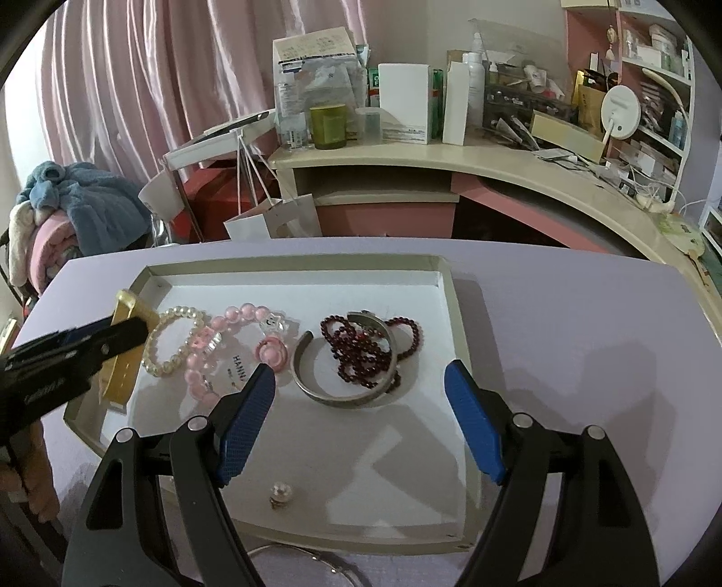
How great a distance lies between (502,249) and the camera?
0.249 meters

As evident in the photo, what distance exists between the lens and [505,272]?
0.744 feet

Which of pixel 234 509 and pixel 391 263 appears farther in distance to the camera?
pixel 391 263

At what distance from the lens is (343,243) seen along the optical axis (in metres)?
0.272

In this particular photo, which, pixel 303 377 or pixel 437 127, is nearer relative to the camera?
pixel 303 377

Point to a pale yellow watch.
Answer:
(119, 365)

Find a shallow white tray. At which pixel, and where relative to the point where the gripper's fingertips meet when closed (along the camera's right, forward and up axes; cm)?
[444, 289], offset (6.0, 6.6, 3.9)

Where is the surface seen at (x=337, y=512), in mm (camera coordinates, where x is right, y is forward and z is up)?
(-12, 112, -114)

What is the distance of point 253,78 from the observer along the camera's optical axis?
2.032 feet

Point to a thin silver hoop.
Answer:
[313,557]

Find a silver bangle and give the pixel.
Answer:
(342, 399)

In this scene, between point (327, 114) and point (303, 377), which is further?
point (327, 114)

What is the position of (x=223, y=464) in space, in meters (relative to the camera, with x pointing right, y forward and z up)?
(-0.038, 0.060, -0.048)

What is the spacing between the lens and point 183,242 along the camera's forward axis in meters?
0.648

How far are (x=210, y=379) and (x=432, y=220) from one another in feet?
1.849

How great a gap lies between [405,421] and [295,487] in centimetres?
7.3

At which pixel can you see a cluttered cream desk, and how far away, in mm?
(497, 153), 513 mm

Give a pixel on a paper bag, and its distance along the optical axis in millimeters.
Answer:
(275,221), 524 millimeters

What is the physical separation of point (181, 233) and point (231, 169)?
220 millimetres

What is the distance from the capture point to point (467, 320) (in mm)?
195

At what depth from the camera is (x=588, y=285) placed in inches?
8.11

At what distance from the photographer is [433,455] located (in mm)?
131

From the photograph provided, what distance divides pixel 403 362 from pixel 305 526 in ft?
0.386
